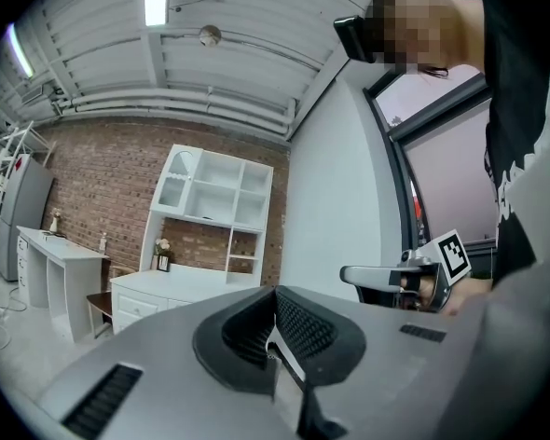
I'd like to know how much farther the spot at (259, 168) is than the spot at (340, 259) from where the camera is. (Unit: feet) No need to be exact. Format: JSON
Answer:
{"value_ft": 2}
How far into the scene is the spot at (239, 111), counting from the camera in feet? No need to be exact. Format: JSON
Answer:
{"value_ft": 5}
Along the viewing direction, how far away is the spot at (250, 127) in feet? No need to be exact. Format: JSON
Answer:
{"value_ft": 5}
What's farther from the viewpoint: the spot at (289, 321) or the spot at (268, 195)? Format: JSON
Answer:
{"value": "spot at (268, 195)"}
